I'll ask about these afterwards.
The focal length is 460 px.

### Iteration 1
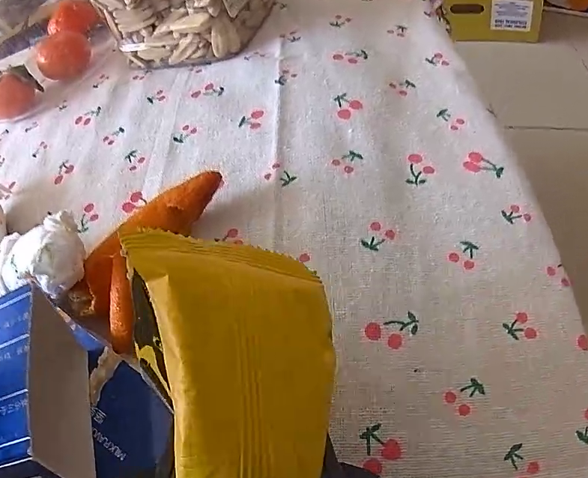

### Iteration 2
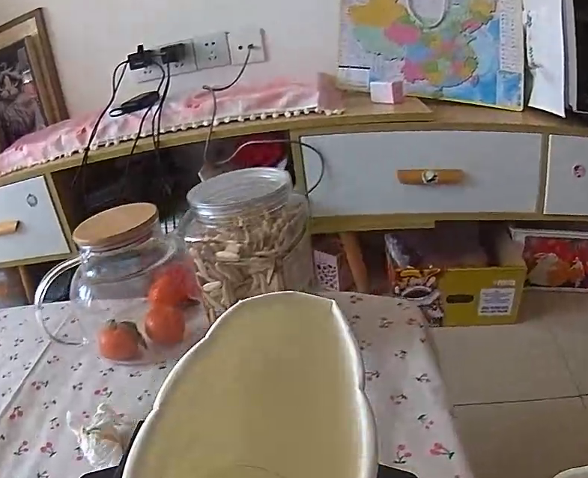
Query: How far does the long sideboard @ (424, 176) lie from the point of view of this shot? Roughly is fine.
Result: Approx. 0.85 m
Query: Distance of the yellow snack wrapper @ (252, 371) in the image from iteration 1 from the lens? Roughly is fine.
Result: Approx. 0.09 m
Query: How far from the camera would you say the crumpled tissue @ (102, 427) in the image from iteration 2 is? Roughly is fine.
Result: Approx. 0.31 m
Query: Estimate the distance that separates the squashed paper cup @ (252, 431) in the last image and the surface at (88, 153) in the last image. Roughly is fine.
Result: Approx. 0.93 m
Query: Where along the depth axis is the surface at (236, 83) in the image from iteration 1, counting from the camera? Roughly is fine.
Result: Approx. 0.24 m
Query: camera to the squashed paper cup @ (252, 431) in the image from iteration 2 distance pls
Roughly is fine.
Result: Approx. 0.09 m
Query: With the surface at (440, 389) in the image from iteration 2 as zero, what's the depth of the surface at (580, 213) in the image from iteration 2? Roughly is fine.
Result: Approx. 0.49 m
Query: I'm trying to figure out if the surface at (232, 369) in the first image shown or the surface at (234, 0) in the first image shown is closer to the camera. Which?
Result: The surface at (232, 369) in the first image shown
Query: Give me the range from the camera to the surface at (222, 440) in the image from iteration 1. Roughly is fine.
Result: Approx. 0.08 m
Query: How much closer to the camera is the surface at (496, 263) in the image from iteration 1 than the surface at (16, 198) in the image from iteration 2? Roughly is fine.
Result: 0.79 m
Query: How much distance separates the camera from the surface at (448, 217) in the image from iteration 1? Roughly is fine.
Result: Approx. 0.18 m
